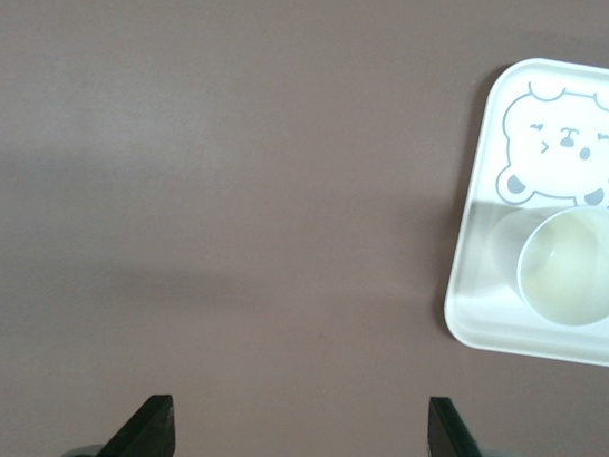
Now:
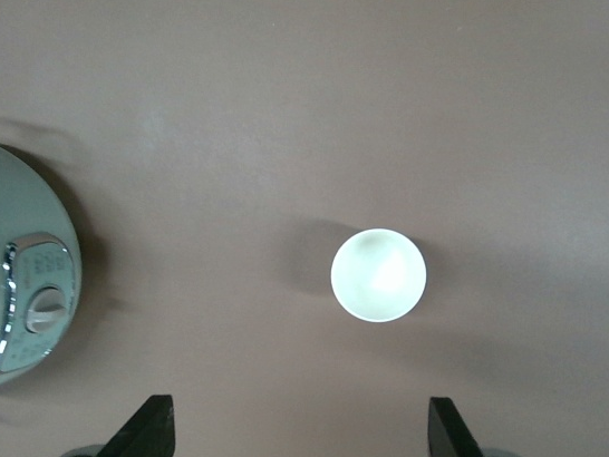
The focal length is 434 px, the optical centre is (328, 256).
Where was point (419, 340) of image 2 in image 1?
[142, 294]
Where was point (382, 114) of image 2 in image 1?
[21, 5]
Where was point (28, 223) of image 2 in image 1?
out of view
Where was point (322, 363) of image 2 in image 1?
[35, 337]
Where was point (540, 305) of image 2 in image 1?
[279, 232]
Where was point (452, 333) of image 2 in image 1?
[179, 281]
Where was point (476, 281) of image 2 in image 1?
[193, 211]
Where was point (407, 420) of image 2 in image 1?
[152, 392]
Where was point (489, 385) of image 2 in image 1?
[238, 338]
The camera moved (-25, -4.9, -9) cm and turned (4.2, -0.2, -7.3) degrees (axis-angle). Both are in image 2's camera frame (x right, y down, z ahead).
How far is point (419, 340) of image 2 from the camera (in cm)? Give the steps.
Match in image 1: (142, 294)
Lens distortion: small
With the camera's turn undone = (142, 294) rotated by (-4.2, 0.2, 7.3) degrees = (137, 302)
Parallax in x = 137 - 419 = -282 px
Pixels from centre = 137 - 328 = -191 px
Depth = (focal length * move right - pixels from centre * move ahead) / parallax = (434 * (-25) - (-191) * (-9)) / (-282) = (-10850 - 1719) / (-282) = -12569 / (-282) = 44.6 cm
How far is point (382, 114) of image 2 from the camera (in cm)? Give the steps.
Match in image 1: (21, 5)
Lens distortion: small
With the camera's turn undone = (21, 5) rotated by (-4.2, 0.2, 7.3) degrees = (67, 12)
Parallax in x = 67 - 382 = -315 px
Pixels from centre = 67 - 328 = -261 px
Depth = (focal length * move right - pixels from centre * move ahead) / parallax = (434 * (-25) - (-261) * (-9)) / (-315) = (-10850 - 2349) / (-315) = -13199 / (-315) = 41.9 cm
